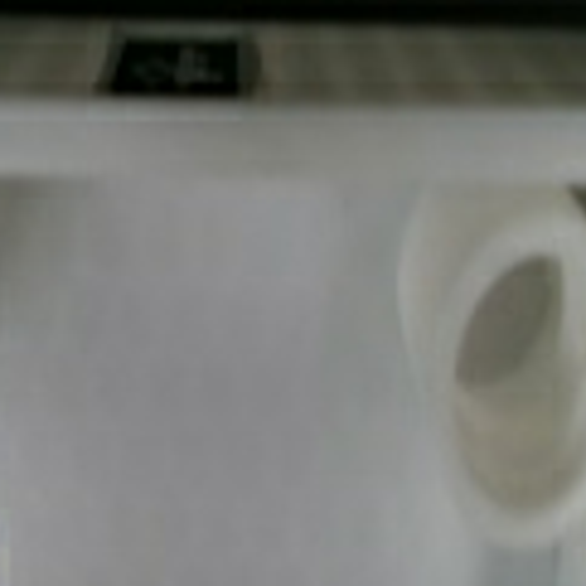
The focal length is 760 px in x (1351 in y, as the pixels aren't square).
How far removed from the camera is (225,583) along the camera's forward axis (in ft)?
0.536

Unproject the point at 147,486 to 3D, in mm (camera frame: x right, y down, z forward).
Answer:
(-30, 22, 157)

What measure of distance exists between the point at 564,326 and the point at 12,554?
113mm

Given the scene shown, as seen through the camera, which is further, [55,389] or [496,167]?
[55,389]

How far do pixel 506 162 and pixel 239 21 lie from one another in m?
0.049

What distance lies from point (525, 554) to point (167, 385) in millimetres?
78

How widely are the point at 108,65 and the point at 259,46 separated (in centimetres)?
2.6

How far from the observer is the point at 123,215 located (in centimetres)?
14.3

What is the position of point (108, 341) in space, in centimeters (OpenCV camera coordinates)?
(-3.6, 0.5, 14.9)

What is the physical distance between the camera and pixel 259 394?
0.506 feet

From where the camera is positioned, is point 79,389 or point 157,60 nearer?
point 157,60

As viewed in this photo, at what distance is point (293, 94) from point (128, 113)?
27 millimetres

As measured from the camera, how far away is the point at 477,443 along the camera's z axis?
0.149 m

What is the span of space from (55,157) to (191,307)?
0.123 ft

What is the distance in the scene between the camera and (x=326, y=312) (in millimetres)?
151

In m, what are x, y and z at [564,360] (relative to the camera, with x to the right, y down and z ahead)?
(0.052, 0.007, 0.151)

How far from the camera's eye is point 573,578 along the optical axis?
16.3 cm

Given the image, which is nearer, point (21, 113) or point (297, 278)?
point (21, 113)

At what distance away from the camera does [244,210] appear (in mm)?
145

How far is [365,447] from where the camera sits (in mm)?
159

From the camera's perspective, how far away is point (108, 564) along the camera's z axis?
160 mm
